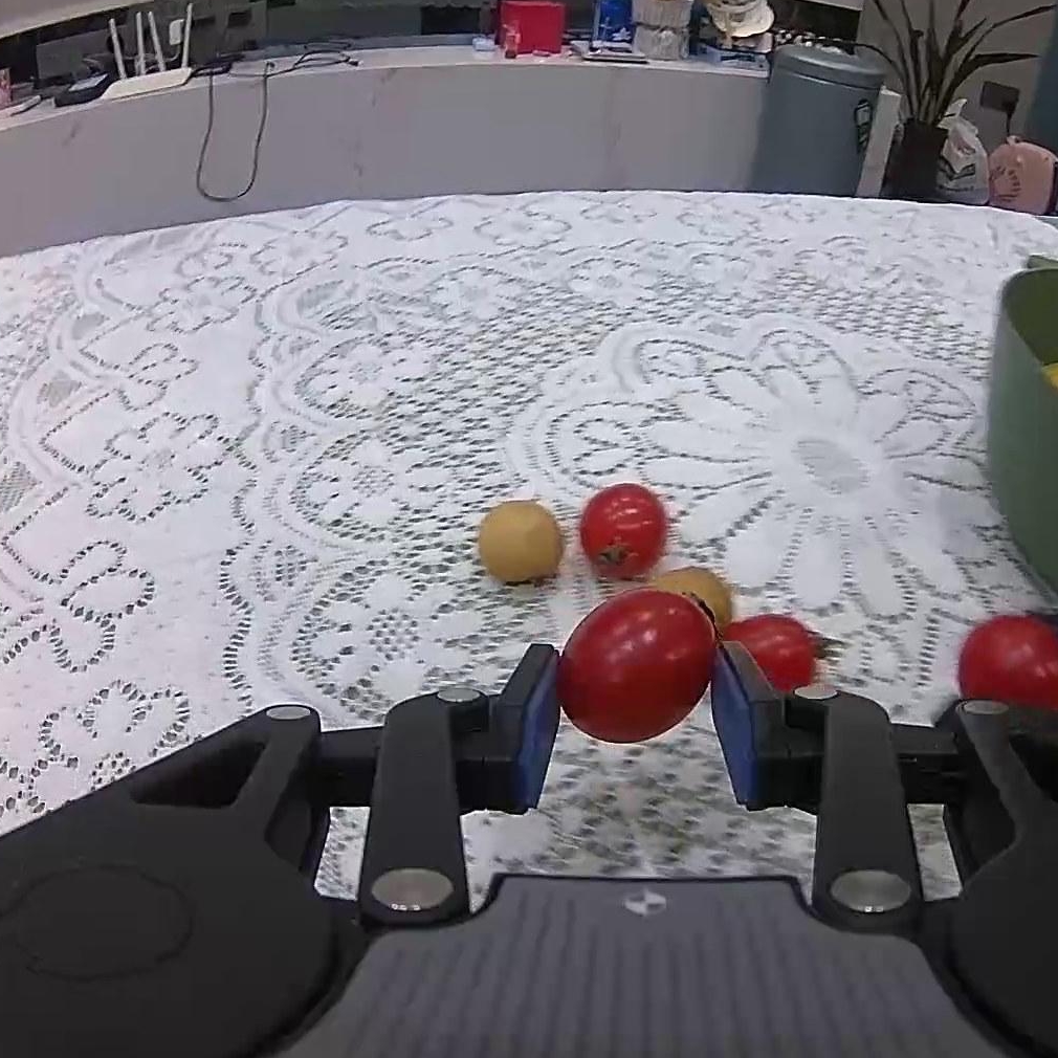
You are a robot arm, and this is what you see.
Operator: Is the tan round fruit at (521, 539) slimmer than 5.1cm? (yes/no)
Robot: yes
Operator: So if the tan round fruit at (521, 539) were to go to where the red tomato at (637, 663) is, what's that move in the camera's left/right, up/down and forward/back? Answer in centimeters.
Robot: right by 3.6 / down by 1.5 / back by 9.6
